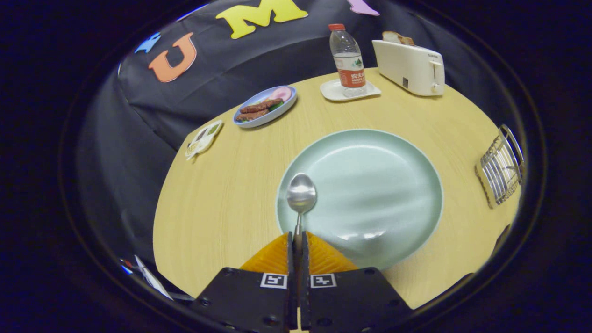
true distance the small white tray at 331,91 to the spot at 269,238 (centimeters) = 42.1
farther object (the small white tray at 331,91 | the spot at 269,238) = small white tray at 331,91
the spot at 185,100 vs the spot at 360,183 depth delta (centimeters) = 39.6
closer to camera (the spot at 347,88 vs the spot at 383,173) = spot at 383,173
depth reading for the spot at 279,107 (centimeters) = 34.1
